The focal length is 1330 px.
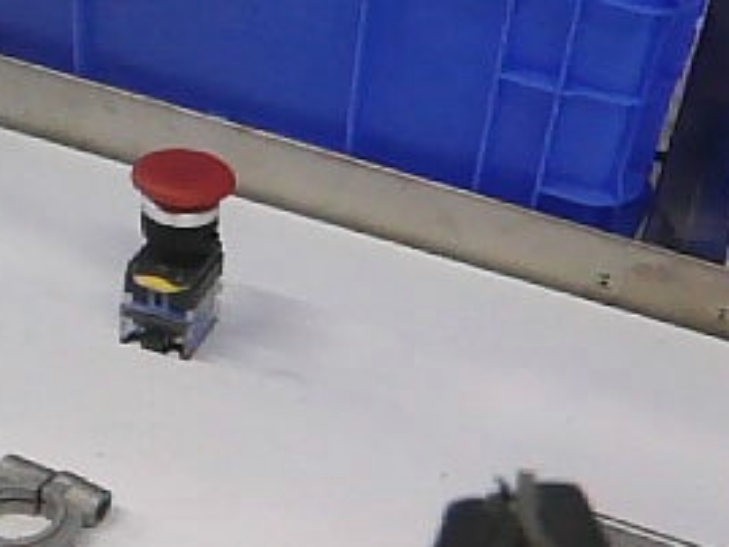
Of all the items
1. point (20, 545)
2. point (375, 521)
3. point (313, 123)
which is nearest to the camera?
point (20, 545)

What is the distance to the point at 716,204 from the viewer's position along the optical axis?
2.094 feet

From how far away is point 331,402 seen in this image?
1.754ft

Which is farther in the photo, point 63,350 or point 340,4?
point 340,4

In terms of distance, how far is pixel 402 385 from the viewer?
1.808 feet

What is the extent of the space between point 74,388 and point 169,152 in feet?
0.317

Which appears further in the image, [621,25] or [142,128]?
[142,128]

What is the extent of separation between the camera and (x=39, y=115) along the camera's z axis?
67.1 cm

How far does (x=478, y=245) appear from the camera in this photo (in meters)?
0.632

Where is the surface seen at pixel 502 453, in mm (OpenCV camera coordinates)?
(54, 71, 524)

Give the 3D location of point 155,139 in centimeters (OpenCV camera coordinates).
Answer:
(-10.0, -6.5, 65.8)

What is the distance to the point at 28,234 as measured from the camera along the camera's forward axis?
604 millimetres

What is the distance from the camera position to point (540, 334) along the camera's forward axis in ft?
1.949

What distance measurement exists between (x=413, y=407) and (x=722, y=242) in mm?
180

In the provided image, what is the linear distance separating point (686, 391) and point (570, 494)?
482 millimetres

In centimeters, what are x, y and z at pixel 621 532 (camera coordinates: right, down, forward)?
(9.4, 9.4, 48.2)

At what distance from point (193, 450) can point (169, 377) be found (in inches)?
1.67

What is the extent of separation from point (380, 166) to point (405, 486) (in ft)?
0.610

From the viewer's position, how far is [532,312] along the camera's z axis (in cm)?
60.7

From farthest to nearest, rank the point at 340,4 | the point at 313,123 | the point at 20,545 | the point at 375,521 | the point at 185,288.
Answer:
the point at 313,123 → the point at 340,4 → the point at 185,288 → the point at 375,521 → the point at 20,545

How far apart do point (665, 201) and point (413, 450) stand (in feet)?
0.660

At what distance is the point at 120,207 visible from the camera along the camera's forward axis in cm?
63.1

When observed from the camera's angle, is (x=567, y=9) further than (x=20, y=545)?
Yes
